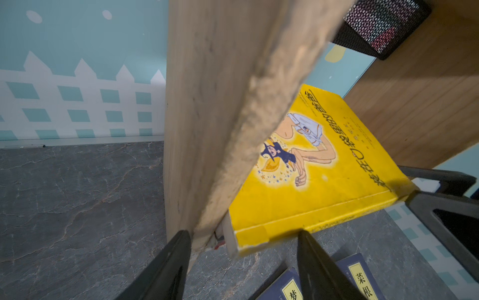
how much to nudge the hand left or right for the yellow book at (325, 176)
Right by 63 millimeters.
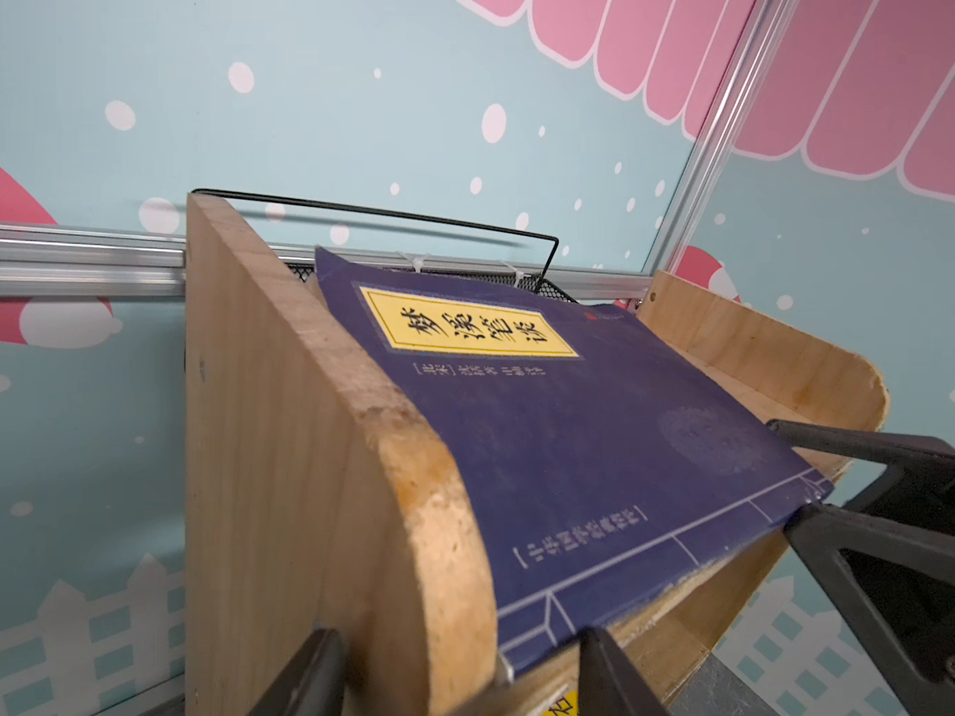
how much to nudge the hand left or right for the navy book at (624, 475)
Right by 52 millimeters.
